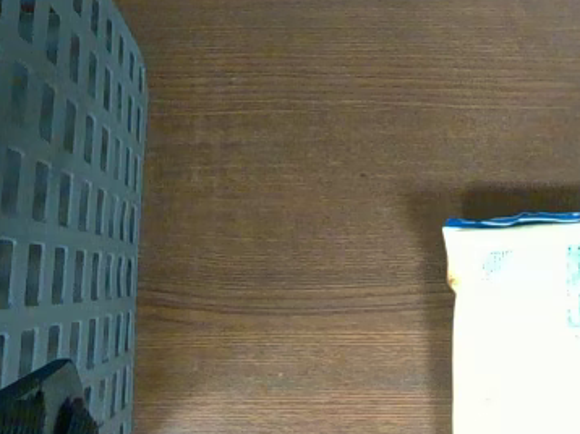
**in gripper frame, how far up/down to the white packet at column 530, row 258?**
For the arm to point straight at the white packet at column 530, row 258, its up/down shift in the end effector's frame is 13.4 cm down.

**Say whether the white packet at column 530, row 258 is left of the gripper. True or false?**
False

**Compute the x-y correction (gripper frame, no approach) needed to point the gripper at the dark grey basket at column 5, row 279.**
Move the gripper 14.0 cm to the left and 5.1 cm down.

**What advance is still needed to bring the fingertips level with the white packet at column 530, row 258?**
25.5 cm ahead.

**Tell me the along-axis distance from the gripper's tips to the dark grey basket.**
Estimated 10.7 cm.

